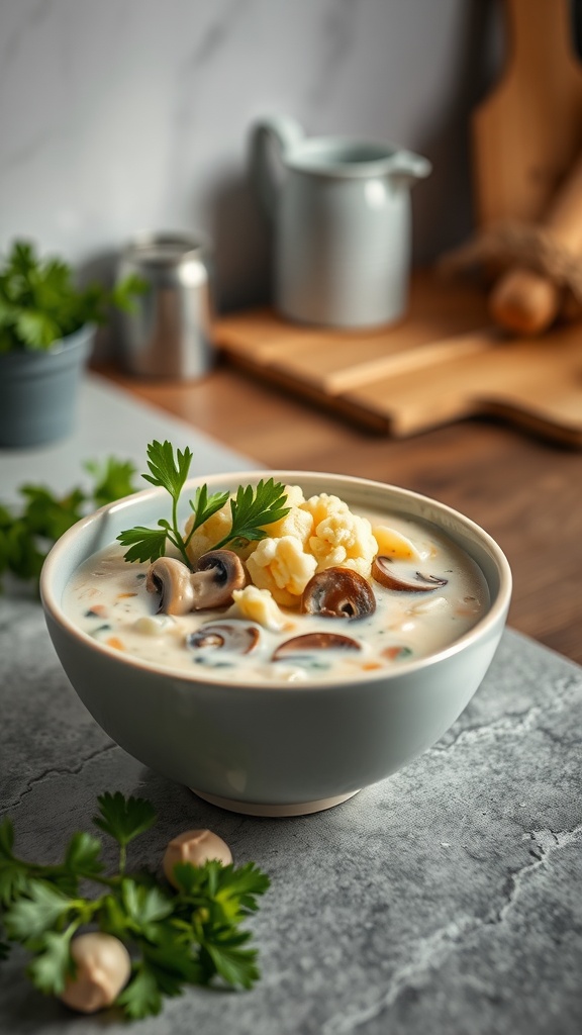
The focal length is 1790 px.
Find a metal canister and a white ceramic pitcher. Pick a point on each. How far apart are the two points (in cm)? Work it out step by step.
Metal canister: at (168, 307), depth ≈ 109.0 cm
White ceramic pitcher: at (335, 223), depth ≈ 110.0 cm
Difference in the image plane ≈ 11.5 cm
Depth difference = 110.0 − 109.0 = 1.0 cm
Straight-line distance = √(difference in the image plane² + depth difference²) = √(11.5² + 1.0²) = 11.5 cm
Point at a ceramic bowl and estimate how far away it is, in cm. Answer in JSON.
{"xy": [273, 716], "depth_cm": 58.6}
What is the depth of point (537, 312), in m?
1.110
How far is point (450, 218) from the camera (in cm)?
132.0
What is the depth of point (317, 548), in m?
0.656
